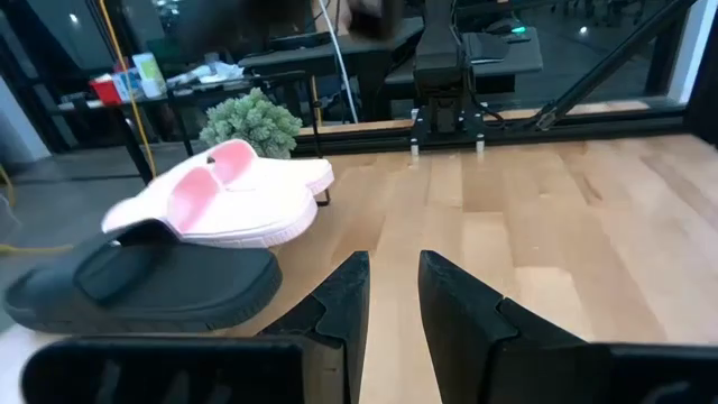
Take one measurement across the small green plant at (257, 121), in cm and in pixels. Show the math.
True span ≈ 14.0 cm
Endpoints: (208, 112), (299, 130)
Span in pixels = √((299 − 208)² + (130 − 112)²) = 93 px
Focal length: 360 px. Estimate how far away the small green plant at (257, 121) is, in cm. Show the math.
Distance from the camera = focal length × true span / span in pixels = 360 × 14.0 / 93 = 54.2 cm
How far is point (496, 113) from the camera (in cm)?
65.2
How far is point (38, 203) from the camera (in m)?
3.030
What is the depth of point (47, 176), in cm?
362.0
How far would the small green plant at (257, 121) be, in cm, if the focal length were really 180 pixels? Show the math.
Distance from the camera = focal length × true span / span in pixels = 180 × 14.0 / 93 = 27.1 cm
